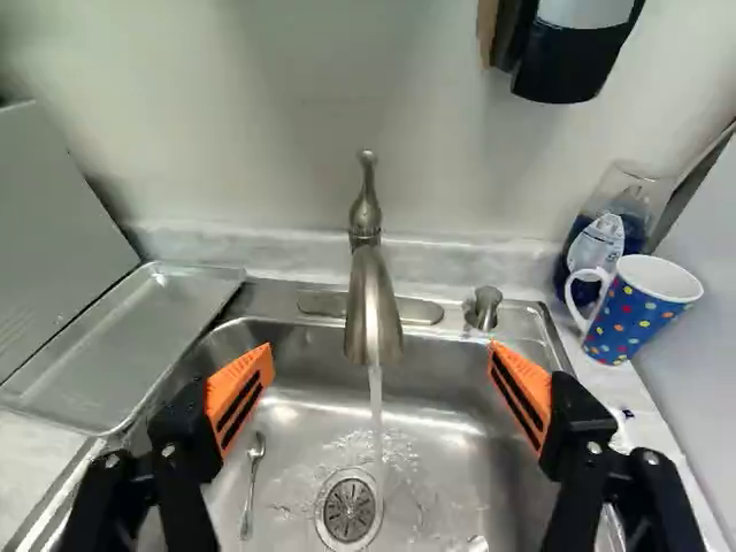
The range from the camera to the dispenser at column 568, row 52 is 10 inches.
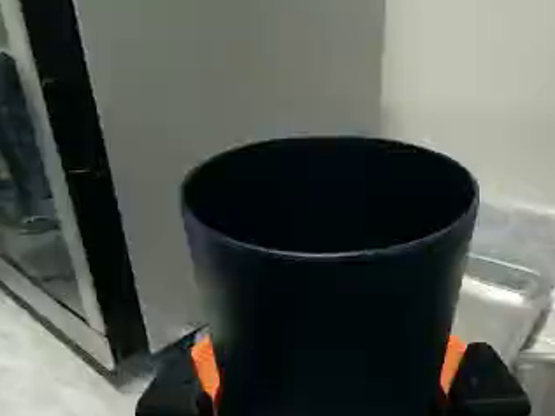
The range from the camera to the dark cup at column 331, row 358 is 3 inches.
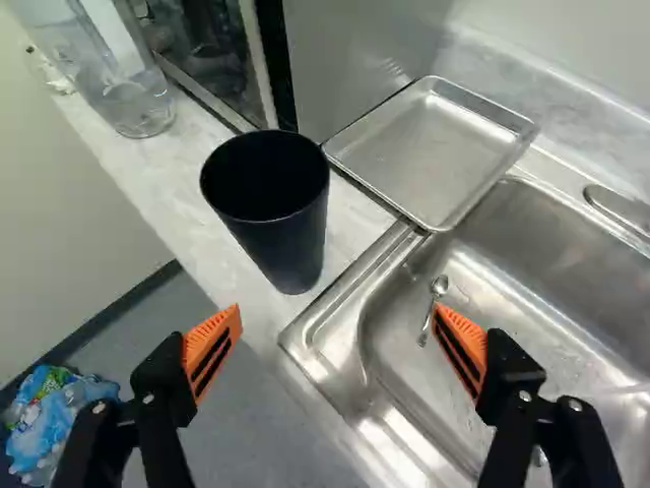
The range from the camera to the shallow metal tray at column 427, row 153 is 16 inches.
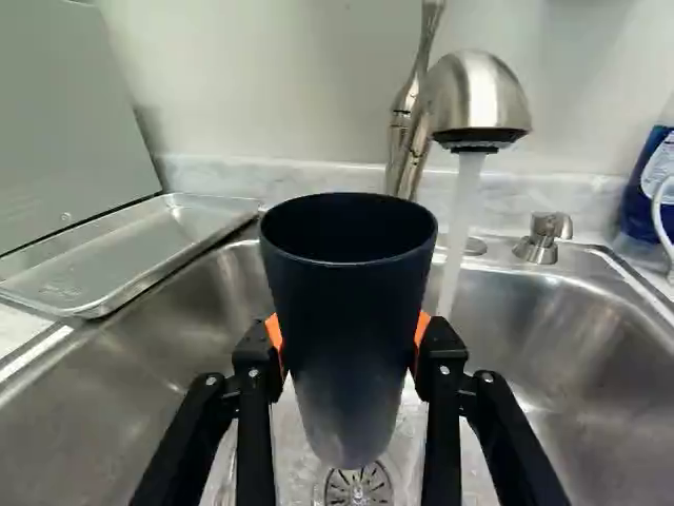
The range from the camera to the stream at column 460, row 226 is 6 inches.
